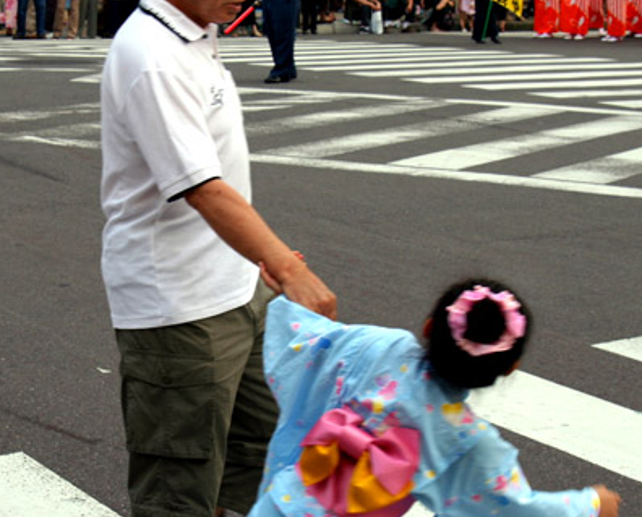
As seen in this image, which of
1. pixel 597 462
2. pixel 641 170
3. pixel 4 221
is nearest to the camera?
pixel 597 462

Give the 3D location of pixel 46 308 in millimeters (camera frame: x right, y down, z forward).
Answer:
(-1251, 230, 6893)

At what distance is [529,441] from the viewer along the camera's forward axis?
16.9 feet

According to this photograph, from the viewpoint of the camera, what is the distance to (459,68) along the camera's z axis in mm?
18374

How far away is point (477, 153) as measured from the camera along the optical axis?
11670 mm

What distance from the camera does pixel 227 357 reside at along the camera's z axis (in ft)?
10.9

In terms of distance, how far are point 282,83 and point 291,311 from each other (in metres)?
13.3

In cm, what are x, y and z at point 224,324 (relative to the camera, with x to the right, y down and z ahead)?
(-21, 15, 332)

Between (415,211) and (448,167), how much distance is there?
1.76 metres

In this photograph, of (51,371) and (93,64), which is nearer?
(51,371)

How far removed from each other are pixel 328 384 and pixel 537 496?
1.53 feet

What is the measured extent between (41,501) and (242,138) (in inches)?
66.8

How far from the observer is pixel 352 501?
274cm

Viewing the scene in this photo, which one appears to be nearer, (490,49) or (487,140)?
(487,140)

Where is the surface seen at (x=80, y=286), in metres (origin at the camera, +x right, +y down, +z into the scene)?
(-1.16, 0.13, 7.31)

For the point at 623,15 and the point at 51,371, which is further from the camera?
the point at 623,15

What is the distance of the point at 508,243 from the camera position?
837 centimetres

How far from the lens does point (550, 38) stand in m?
25.2

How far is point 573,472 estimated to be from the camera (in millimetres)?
4852

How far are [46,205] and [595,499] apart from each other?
6845 mm

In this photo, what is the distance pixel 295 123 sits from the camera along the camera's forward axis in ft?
42.8

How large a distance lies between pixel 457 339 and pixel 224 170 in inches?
33.6

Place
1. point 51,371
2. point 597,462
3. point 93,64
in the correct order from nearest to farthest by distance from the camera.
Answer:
point 597,462 < point 51,371 < point 93,64
